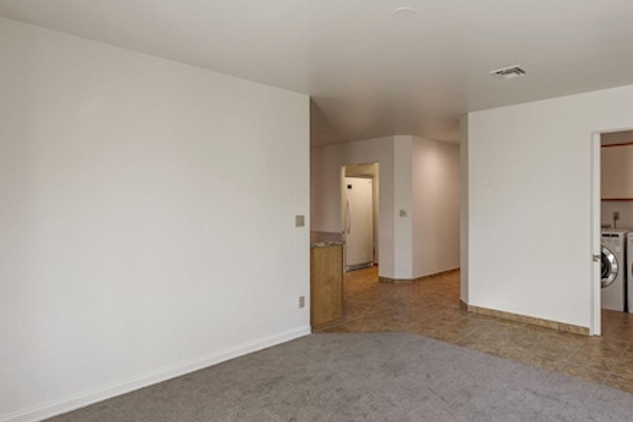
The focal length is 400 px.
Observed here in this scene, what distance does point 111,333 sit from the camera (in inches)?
122

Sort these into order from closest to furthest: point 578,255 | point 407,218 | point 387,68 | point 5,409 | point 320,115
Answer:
point 5,409, point 387,68, point 578,255, point 320,115, point 407,218

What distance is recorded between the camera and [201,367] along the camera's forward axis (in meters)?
3.50

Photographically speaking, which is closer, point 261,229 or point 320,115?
point 261,229

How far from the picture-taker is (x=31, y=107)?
2778 mm

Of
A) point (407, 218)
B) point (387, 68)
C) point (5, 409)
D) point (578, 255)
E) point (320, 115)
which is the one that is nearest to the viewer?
point (5, 409)

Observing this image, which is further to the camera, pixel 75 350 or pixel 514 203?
pixel 514 203

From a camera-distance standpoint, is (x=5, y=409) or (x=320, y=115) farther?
(x=320, y=115)

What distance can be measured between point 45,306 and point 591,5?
153 inches

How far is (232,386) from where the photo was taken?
123 inches

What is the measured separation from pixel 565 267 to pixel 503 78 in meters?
2.15

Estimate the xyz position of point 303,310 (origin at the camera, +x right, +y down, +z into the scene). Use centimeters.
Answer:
(-11, 106, 429)

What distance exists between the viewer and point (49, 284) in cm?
285

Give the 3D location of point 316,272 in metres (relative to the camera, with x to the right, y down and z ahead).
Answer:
(0.03, 0.70, 4.54)

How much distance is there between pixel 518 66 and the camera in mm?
3177

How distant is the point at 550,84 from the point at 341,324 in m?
3.35

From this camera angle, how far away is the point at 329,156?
312 inches

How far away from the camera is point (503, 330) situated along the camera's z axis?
417cm

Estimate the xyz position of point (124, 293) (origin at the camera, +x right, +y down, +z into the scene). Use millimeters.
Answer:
(-1409, 613, 3144)

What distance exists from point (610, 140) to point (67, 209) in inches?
238

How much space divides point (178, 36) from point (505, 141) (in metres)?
3.64

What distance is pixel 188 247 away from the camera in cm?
347

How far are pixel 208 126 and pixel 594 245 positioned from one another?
395 cm
